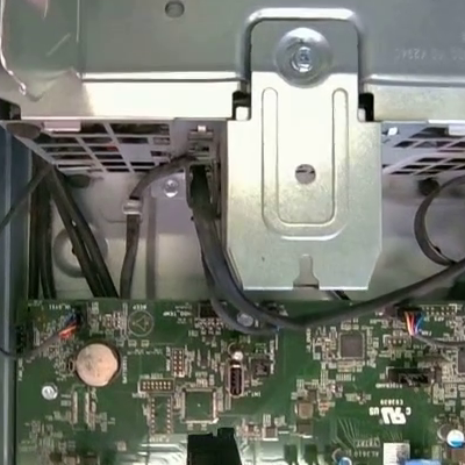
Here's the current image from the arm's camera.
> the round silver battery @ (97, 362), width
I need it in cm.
Approximately 2 cm.
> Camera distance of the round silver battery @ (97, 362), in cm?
Approximately 22 cm.
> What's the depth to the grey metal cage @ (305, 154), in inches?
Approximately 6 in.
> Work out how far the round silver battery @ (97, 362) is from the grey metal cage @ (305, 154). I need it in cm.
Approximately 13 cm.
